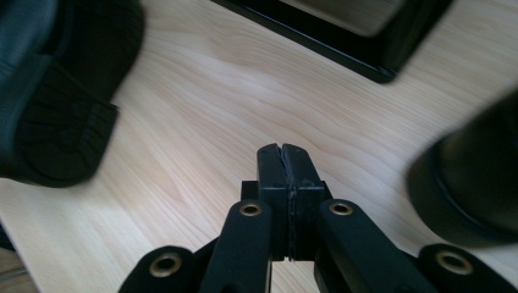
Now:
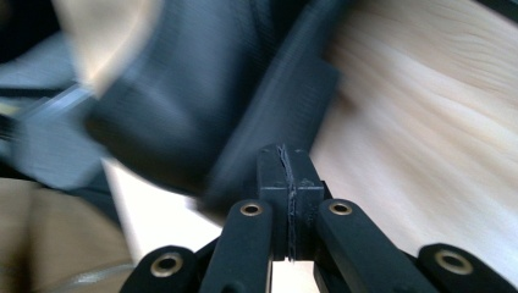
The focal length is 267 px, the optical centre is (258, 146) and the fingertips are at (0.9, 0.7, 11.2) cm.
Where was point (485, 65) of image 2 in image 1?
[250, 52]
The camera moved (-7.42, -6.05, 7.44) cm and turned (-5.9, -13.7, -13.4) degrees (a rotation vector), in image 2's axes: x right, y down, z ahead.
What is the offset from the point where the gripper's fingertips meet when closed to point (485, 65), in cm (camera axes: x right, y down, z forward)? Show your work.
In image 1: (250, 52)
Lens distortion: small
With the camera's turn undone = (250, 52) rotated by (5.9, 13.7, 13.4) degrees = (343, 25)
Shift in x = 343 - 485 = -142 px
Pixels from centre = 343 - 258 = 85 px
Depth = (focal length · move right - pixels from centre · move ahead) / shift = (267 · (-7.42) - 85 · 7.44) / (-142) = (-1981.14 - 632.4) / (-142) = -2613.54 / (-142) = 18.4 cm
Right of the camera ≈ 15.8 cm
Down from the camera ≈ -5.7 cm
Offset = (right, down, depth) - fingertips = (15.8, -5.7, 18.4) - (0.9, 0.7, 11.2) = (14.9, -6.4, 7.2) cm
Between the fingers? no
